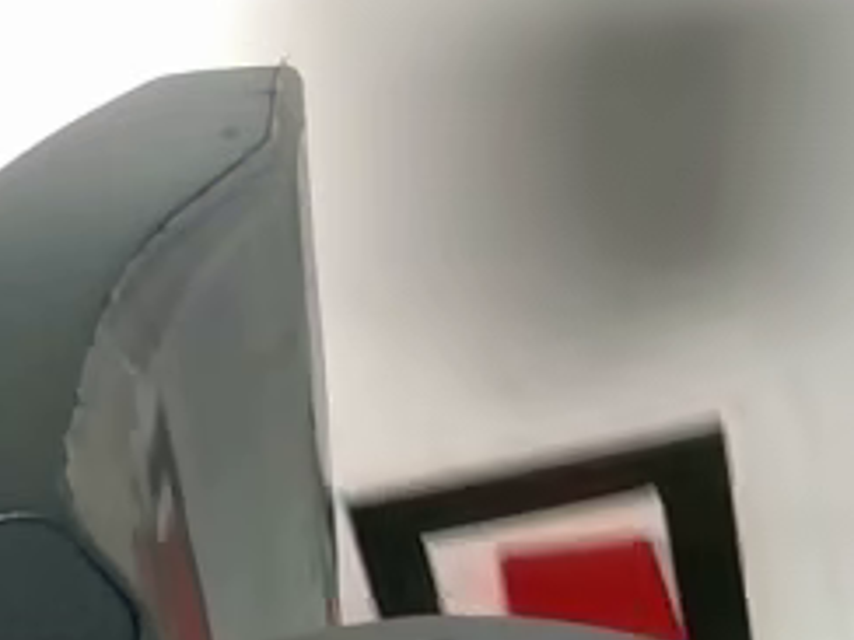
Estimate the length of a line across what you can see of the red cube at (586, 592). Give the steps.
Real size ≈ 4.3 cm
Endpoints: (505, 592), (666, 592)
Apparent size = 666 - 505 = 161 px
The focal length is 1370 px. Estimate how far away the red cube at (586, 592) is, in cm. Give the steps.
Distance = focal length · real size / apparent size = 1370 · 4.3 / 161 = 36.6 cm
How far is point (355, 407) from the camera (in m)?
0.338
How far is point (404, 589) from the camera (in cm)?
36.2
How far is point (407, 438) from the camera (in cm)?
34.2
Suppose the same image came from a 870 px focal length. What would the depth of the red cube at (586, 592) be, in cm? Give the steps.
Distance = focal length · real size / apparent size = 870 · 4.3 / 161 = 23.2 cm
